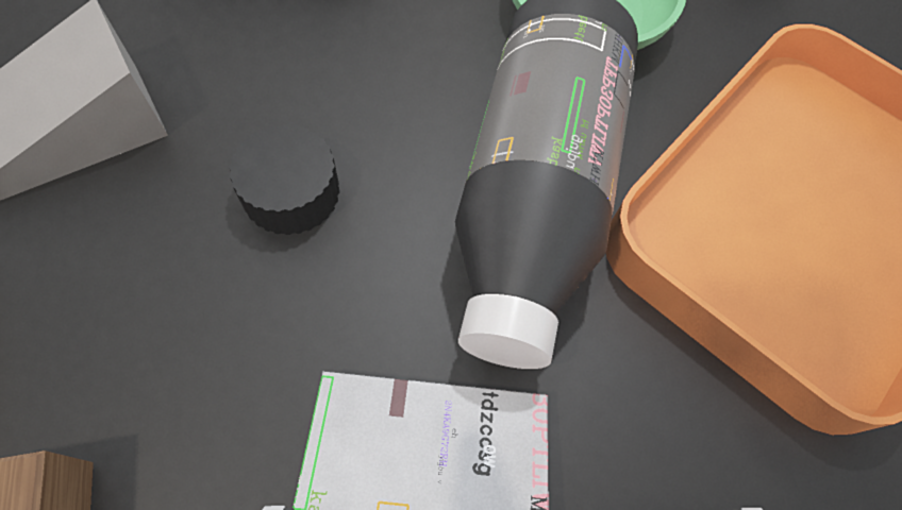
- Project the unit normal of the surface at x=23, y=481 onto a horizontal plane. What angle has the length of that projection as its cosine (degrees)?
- 90°.
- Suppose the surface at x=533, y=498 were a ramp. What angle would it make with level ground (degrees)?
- 10°.
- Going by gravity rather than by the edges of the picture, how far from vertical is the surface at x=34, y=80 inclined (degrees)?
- 69°.
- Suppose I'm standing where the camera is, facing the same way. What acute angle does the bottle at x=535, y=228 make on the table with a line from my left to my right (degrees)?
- 76°.
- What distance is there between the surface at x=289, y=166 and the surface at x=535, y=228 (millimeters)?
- 98 millimetres.
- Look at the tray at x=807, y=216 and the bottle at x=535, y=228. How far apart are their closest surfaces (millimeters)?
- 5 millimetres.
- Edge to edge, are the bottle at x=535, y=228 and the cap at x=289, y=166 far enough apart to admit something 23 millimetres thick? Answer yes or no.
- Yes.
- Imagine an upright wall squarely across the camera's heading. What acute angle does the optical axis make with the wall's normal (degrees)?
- 65°.
